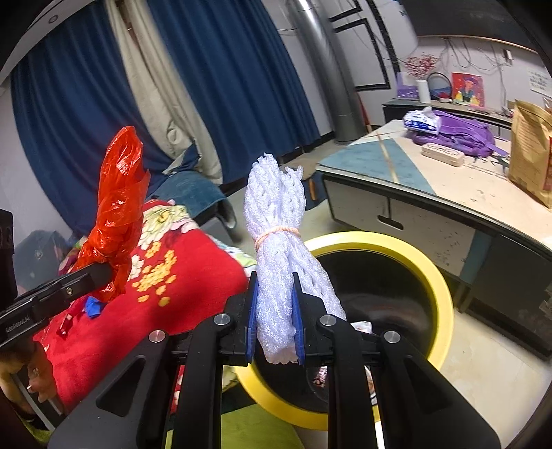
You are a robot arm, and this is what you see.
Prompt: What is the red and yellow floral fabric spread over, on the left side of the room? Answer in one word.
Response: Bed

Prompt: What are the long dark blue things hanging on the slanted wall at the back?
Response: Curtains

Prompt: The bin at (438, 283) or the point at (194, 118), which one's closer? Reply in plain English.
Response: The bin at (438, 283) is closer.

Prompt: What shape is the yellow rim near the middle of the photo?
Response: The yellow rim is round, like a ring.

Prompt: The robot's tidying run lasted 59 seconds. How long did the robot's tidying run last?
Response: The tidying run lasted 59 seconds.

